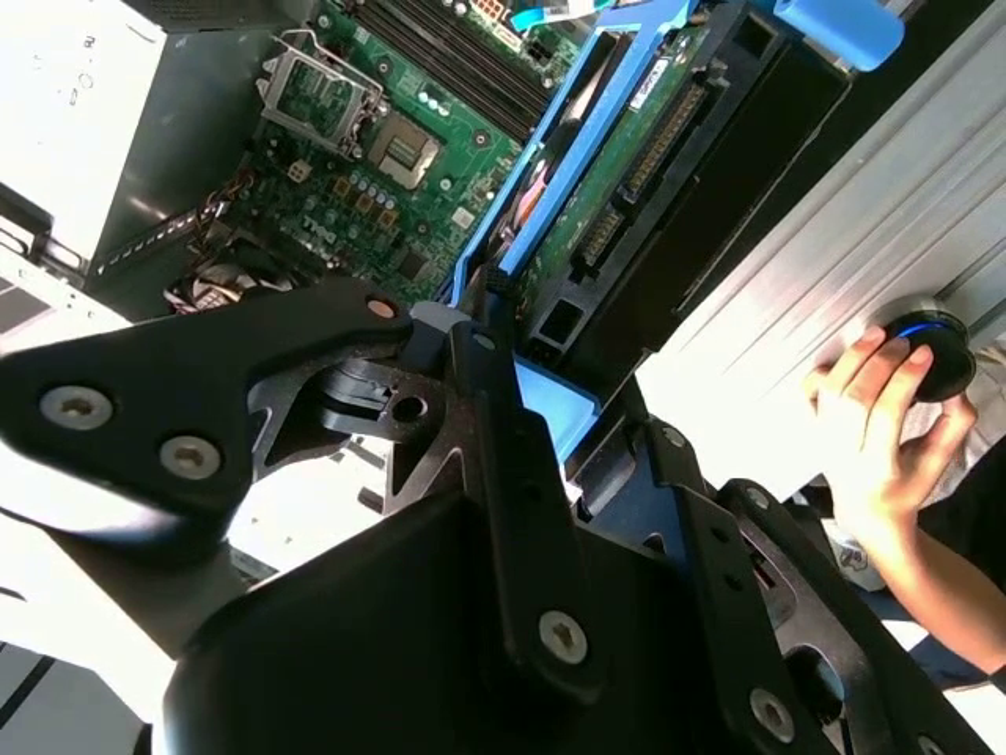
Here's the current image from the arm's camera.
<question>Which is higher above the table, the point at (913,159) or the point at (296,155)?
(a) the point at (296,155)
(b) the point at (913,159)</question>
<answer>(a)</answer>
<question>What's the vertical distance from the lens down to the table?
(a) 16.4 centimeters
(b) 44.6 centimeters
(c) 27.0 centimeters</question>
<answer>(b)</answer>
